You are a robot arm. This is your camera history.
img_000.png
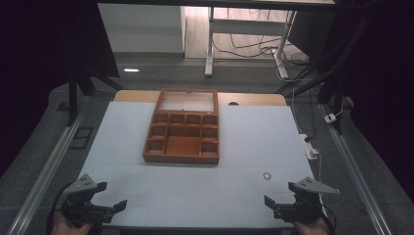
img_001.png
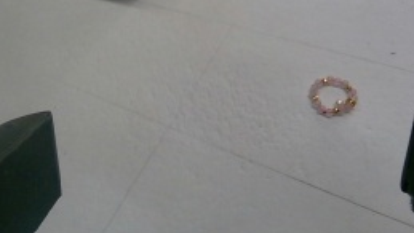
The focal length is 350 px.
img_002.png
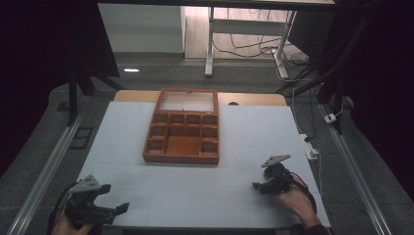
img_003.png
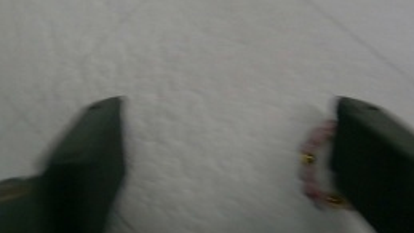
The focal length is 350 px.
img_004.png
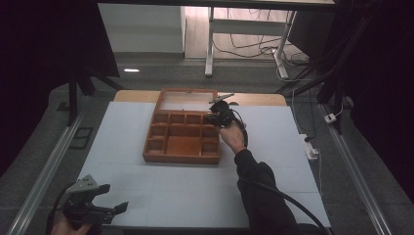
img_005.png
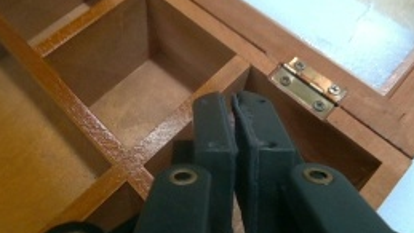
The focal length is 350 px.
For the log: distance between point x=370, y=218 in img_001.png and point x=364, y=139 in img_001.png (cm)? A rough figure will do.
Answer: 4
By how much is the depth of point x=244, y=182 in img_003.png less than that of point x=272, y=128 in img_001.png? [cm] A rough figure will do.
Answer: 10
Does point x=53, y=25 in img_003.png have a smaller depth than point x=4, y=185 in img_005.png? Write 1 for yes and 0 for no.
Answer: 1
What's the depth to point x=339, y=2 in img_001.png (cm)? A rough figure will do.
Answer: 25
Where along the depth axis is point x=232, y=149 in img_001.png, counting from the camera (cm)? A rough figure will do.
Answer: 20
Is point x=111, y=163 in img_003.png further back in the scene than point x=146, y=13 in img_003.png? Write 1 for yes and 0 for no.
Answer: 0
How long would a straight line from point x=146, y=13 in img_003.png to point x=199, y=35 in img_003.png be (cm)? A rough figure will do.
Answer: 2
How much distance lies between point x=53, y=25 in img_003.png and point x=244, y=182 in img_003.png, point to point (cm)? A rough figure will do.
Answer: 8
